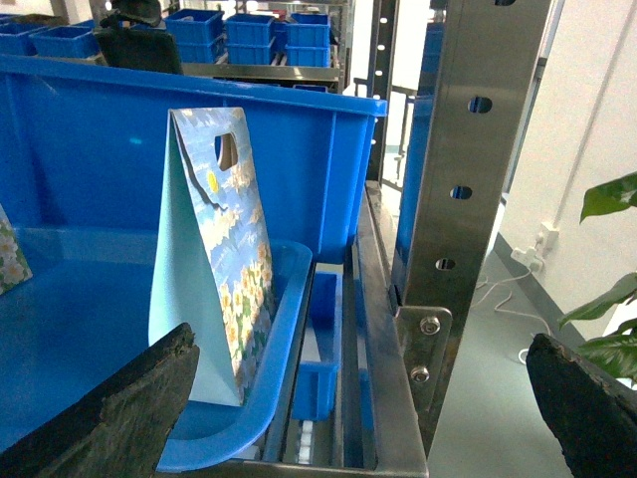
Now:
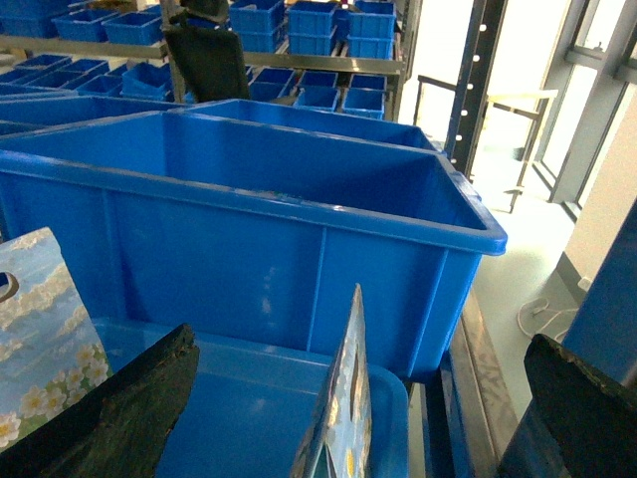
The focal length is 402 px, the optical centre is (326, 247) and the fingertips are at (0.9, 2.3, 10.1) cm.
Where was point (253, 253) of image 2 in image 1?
[160, 133]
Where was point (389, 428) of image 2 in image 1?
[292, 271]
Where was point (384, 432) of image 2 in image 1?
[288, 276]
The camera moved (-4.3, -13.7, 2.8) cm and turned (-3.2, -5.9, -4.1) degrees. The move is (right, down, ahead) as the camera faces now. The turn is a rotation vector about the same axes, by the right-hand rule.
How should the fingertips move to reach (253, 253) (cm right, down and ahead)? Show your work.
Match in image 1: (160, 133)
Lens distortion: small
Without the rotation = (160, 133) rotated by (3.2, 5.9, 4.1) degrees = (213, 103)
Disparity in y = 103 - 253 = -150 px
Pixels from centre = 103 - 247 = -144 px
Depth = (focal length · move down - pixels from centre · move ahead) / disparity = (402 · (-13.7) - (-144) · 2.8) / (-150) = (-5507.4 - (-403.2)) / (-150) = -5104.2 / (-150) = 34.0 cm
Right of the camera = (x - centre x) · depth / focal length = (253 - 326) · 34.0 / 402 = -6.2 cm
Down from the camera = (y - centre y) · depth / focal length = (253 - 247) · 34.0 / 402 = 0.5 cm
Offset = (right, down, depth) - fingertips = (-6.2, 0.5, 34.0) - (0.9, 2.3, 10.1) = (-7.1, -1.8, 23.9) cm
Is that point where the fingertips would close? no
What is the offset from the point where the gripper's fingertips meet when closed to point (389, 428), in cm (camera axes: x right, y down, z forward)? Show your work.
Match in image 1: (292, 271)
Lens distortion: small
Without the rotation = (292, 271) rotated by (3.2, 5.9, 4.1) degrees = (333, 247)
Disparity in y = 247 - 428 = -181 px
Pixels from centre = 247 - 247 = 0 px
Depth = (focal length · move down - pixels from centre · move ahead) / disparity = (402 · (-13.7) - 0 · 2.8) / (-181) = (-5507.4 - 0) / (-181) = -5507.4 / (-181) = 30.4 cm
Right of the camera = (x - centre x) · depth / focal length = (389 - 326) · 30.4 / 402 = 4.8 cm
Down from the camera = (y - centre y) · depth / focal length = (428 - 247) · 30.4 / 402 = 13.7 cm
Offset = (right, down, depth) - fingertips = (4.8, 13.7, 30.4) - (0.9, 2.3, 10.1) = (3.9, 11.4, 20.3) cm
Is that point where the fingertips would close? no
